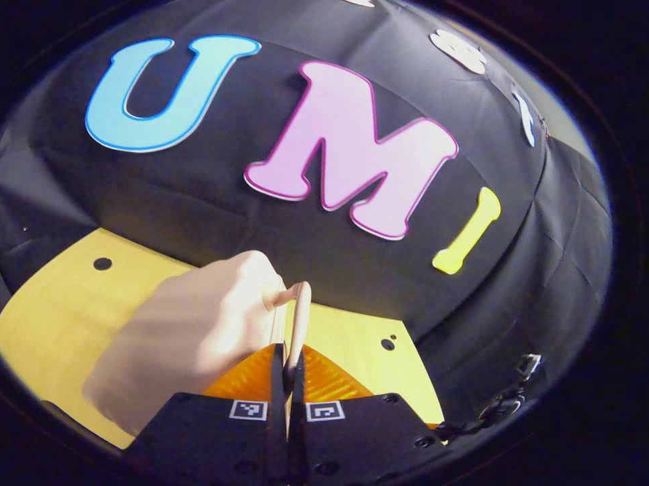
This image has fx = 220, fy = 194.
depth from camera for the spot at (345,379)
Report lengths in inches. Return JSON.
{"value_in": 3.5}
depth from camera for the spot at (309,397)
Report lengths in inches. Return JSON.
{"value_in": 2.9}
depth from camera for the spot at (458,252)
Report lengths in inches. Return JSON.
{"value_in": 22.0}
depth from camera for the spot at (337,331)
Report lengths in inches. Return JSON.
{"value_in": 23.7}
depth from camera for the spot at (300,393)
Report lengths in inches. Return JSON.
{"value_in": 3.0}
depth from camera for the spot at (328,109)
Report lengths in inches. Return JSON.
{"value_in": 11.6}
